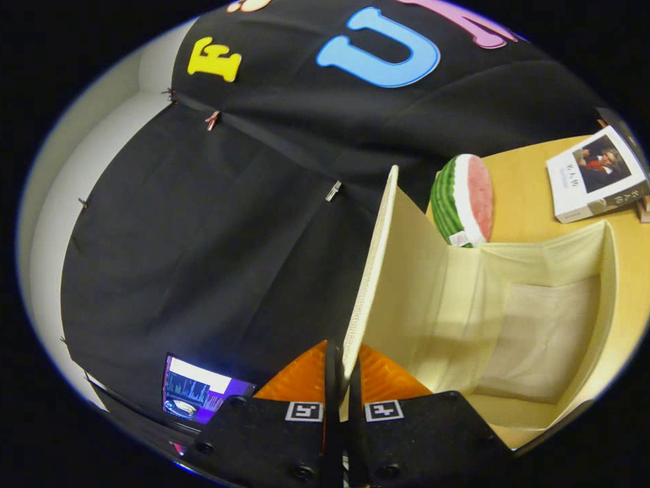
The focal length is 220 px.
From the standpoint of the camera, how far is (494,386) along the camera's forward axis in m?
0.222

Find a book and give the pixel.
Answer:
(598, 176)

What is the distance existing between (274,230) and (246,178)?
276 mm

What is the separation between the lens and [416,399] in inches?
2.45

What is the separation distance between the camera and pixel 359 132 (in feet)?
2.350

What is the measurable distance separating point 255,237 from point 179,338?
0.562 metres

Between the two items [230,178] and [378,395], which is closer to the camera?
[378,395]

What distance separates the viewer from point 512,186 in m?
0.409

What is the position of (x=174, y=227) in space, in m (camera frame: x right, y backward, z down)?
(-0.579, -0.708, -0.079)

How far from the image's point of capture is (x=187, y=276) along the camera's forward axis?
2.319 ft

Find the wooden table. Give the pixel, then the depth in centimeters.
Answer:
(527, 196), 35.4 centimeters

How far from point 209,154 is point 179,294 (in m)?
0.649

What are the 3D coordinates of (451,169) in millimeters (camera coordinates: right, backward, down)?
(307, -455, -215)

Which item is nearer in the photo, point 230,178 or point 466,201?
point 466,201

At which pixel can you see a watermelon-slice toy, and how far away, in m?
[463, 200], 0.393 m

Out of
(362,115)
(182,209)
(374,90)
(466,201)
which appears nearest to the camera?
(466,201)

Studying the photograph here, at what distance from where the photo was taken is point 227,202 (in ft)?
2.611

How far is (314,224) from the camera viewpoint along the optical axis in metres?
0.917

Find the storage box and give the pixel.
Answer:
[605,305]

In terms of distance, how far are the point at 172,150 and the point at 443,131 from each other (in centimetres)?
106.4

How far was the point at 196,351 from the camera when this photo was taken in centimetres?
66.2
